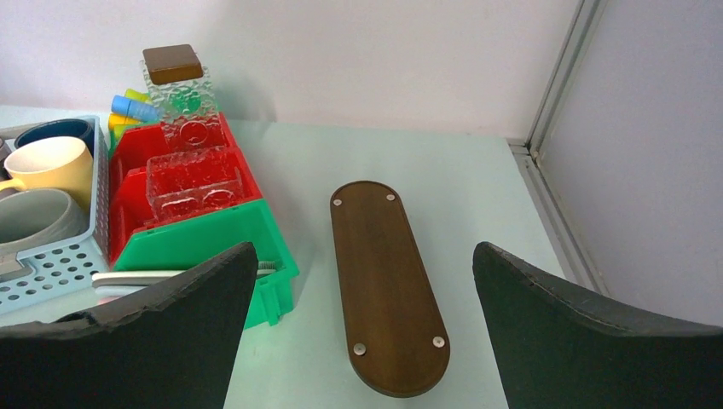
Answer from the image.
How far must the fingertips go to be at the green bin at pixel <200, 243>?
32.3 cm

Relative to my fingertips, how far to the side is the tray at pixel <387, 290>?
Right 2.6 cm

Say whether the arm needs to shift left or right to align with the red bin at pixel <127, 200>.
Left

Would the tray at pixel <387, 290> remain out ahead of the end effector after it moves 7 cm forward?
Yes

